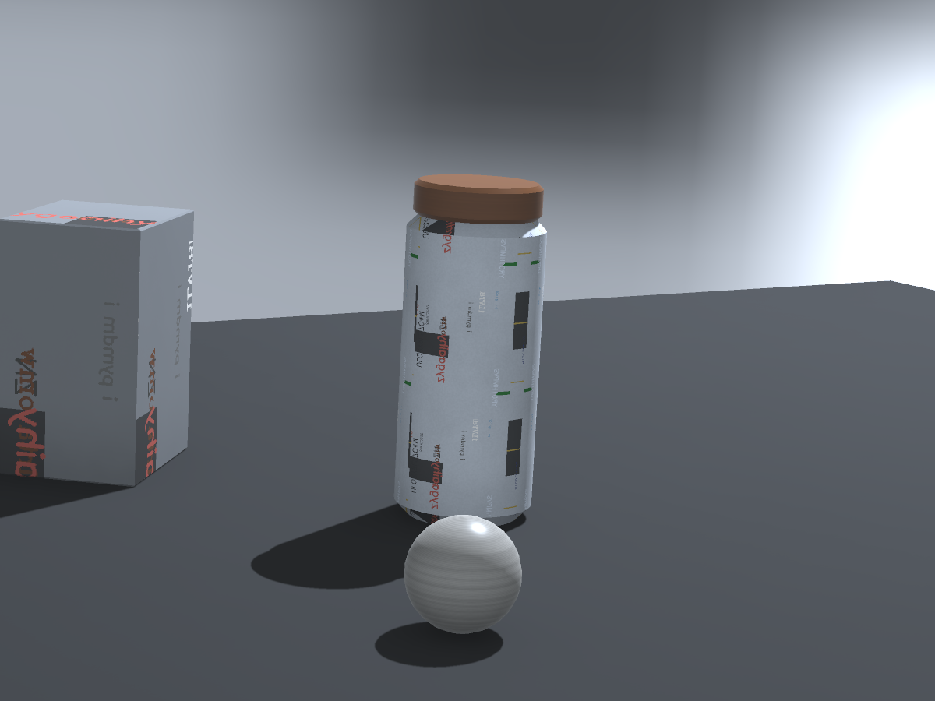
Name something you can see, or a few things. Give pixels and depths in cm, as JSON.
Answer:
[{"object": "jar", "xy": [470, 347], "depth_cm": 91.2}, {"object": "box", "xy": [94, 340], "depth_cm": 96.2}]

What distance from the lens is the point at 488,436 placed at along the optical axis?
92.1 cm

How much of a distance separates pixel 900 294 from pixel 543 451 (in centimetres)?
65.2

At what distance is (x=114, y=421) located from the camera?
967mm

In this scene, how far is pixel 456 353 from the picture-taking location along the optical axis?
913 mm

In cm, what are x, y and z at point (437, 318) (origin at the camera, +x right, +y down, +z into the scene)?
(-1.3, -1.4, 91.4)

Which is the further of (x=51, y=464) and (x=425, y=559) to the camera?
(x=51, y=464)

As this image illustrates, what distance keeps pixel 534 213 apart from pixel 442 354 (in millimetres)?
71

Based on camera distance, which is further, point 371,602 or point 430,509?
point 430,509

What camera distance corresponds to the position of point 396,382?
4.031 ft

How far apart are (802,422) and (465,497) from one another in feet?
1.033

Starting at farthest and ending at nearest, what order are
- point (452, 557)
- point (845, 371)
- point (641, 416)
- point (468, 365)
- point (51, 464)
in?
point (845, 371), point (641, 416), point (51, 464), point (468, 365), point (452, 557)

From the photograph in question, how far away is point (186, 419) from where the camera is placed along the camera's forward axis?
1.043m

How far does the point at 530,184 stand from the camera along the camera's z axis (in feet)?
3.036

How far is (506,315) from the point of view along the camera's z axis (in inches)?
35.95

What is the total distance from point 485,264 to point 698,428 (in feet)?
0.923

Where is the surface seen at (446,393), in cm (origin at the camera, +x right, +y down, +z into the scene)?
(-0.9, 1.8, 91.7)

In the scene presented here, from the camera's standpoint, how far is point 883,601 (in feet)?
2.811
